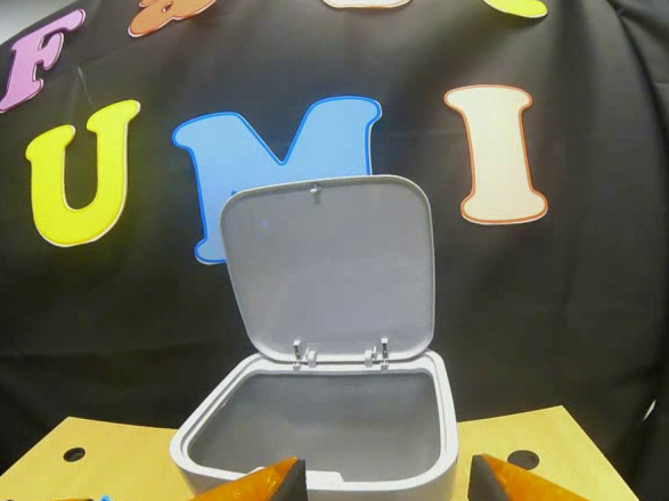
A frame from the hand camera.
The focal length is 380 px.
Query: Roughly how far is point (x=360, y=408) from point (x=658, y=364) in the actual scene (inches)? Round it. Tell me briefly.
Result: The vector from point (x=360, y=408) to point (x=658, y=364) has a length of 29 inches.
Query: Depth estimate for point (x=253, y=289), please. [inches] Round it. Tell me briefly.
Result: Measured from the camera, point (x=253, y=289) is 14 inches away.
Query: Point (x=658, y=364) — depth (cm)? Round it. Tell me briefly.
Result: Point (x=658, y=364) is at a depth of 54 centimetres.
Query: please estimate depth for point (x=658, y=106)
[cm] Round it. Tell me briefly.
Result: The camera is separated from point (x=658, y=106) by 48 centimetres.
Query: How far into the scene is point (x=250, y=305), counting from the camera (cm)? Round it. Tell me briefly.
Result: Point (x=250, y=305) sits 36 centimetres from the camera.
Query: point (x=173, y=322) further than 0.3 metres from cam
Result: Yes
